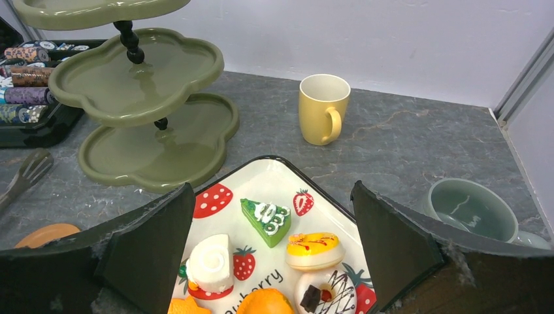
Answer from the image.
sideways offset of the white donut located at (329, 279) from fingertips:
0.060 m right
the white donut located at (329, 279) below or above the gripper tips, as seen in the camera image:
below
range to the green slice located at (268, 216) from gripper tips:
0.215 m
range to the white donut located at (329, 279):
0.307 m
